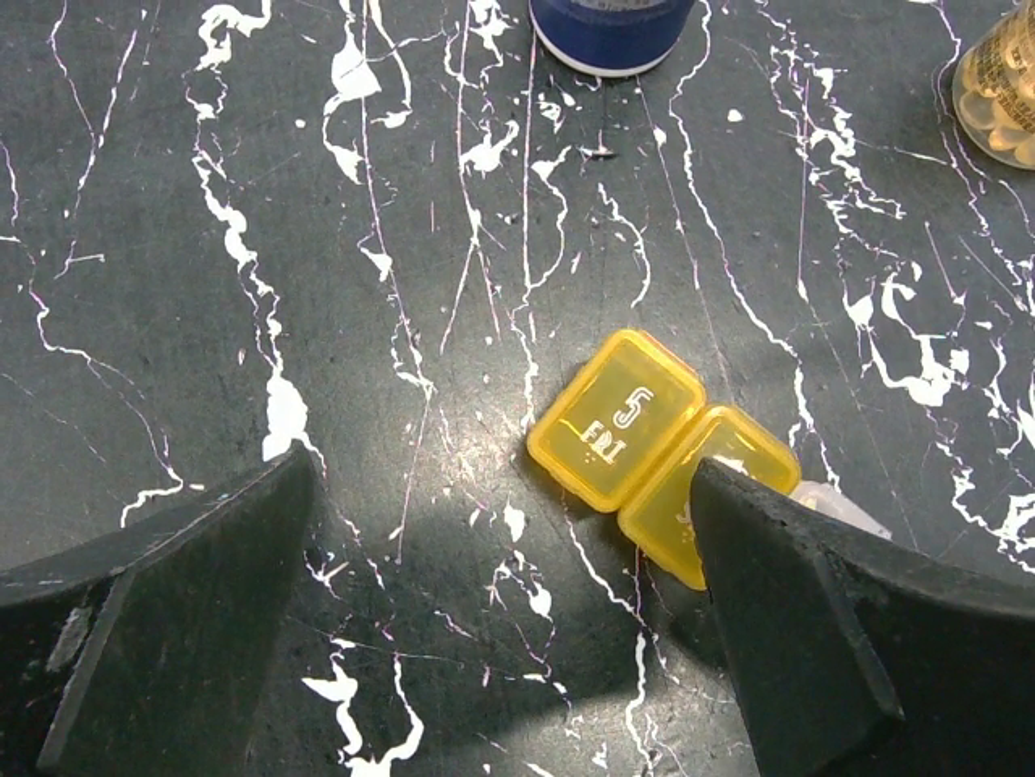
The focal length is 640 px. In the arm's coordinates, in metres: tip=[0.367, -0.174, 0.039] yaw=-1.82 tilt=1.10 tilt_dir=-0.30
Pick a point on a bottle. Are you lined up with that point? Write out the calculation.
Bottle: at (608, 39)
Going straight down, the gripper lands at: (490, 482)
Error right in the picture ~ 0.033 m
Error up in the picture ~ 0.127 m
Picture right, in the arm's axes = (cos(yaw), sin(yaw)) = (cos(-1.82), sin(-1.82)) = (-0.247, -0.969)
Picture up, in the arm's axes = (-sin(yaw), cos(yaw)) = (0.969, -0.247)
Move = error right * picture right + error up * picture up = 0.033 * (-0.247, -0.969) + 0.127 * (0.969, -0.247) = (0.115, -0.063) m
Goal = tip + move = (0.367, -0.174) + (0.115, -0.063) = (0.482, -0.237) m
Distance to move = sqrt(0.115**2 + (-0.063)**2) = 0.131 m
Lined up (within 0.02 m)? 0.131 >= 0.02, so no
